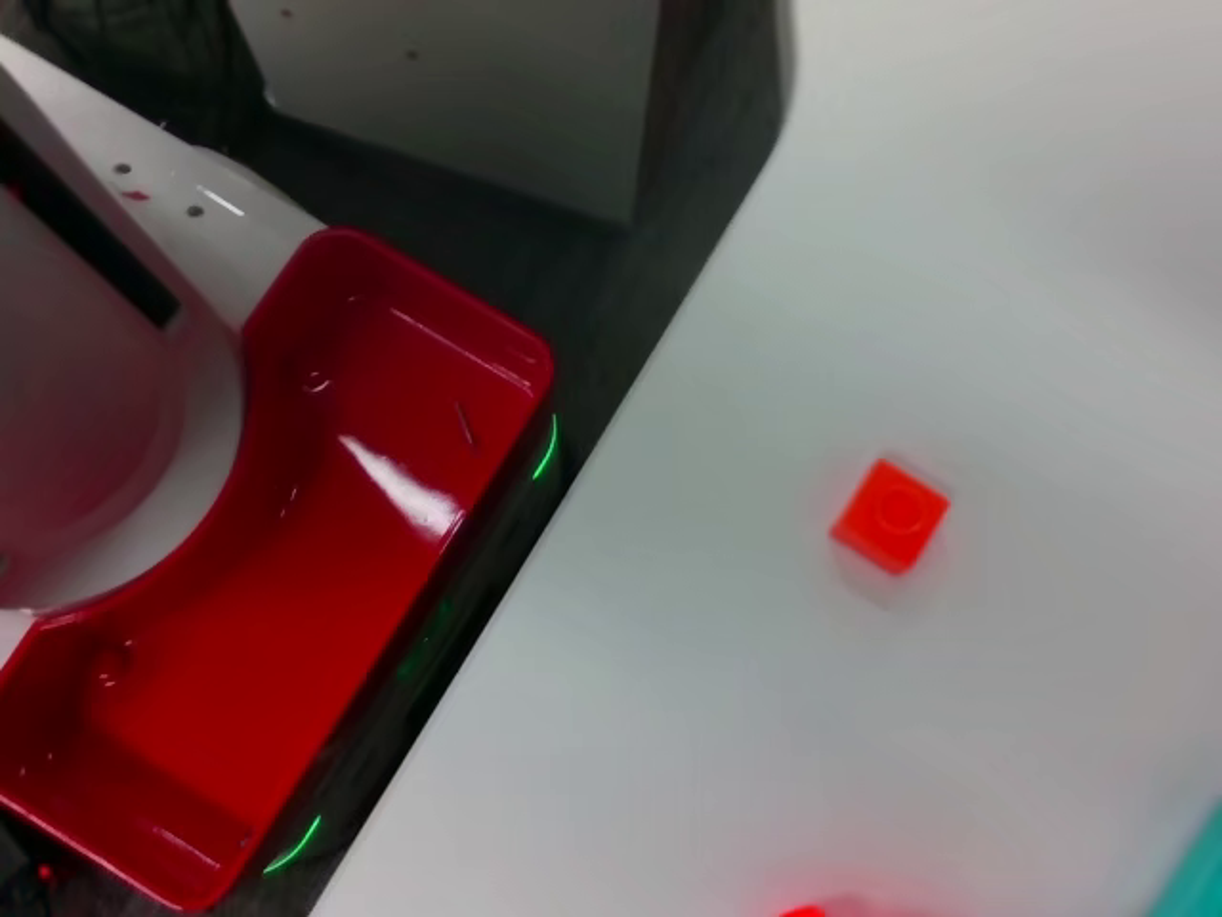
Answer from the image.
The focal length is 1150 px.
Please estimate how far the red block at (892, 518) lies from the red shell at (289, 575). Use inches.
around 23.1 in
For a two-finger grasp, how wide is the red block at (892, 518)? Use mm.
around 16 mm
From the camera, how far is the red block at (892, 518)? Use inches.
around 8.3 in
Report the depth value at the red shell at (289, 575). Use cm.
around 73.5 cm
